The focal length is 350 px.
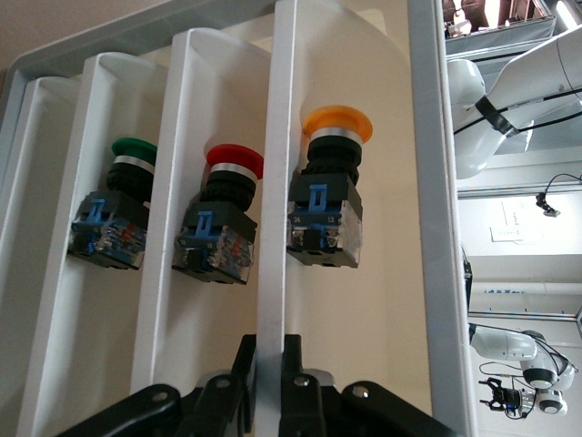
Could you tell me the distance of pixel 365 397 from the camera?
10.6 cm

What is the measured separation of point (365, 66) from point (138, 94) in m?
0.156

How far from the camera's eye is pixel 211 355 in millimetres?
200

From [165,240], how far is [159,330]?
0.143 ft

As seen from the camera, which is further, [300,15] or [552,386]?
[552,386]

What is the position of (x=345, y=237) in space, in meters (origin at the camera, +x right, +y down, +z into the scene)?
(0.023, 0.007, 0.162)

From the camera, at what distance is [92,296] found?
0.676 feet

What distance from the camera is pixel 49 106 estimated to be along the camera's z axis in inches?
9.98

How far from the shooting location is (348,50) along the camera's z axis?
0.683ft

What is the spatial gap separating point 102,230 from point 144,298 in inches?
1.98

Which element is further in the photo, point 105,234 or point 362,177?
point 362,177

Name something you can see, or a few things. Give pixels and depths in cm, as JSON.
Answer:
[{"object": "drawer", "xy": [274, 182], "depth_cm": 15.9}, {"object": "button", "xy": [327, 195], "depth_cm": 16.6}]

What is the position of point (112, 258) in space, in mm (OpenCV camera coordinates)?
(-102, 20, 197)

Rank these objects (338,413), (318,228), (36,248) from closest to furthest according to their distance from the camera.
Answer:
1. (338,413)
2. (318,228)
3. (36,248)

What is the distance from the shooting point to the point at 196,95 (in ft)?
0.679

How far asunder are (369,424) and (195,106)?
18.3cm

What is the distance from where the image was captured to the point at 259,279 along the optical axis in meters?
0.150

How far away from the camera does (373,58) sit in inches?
8.38
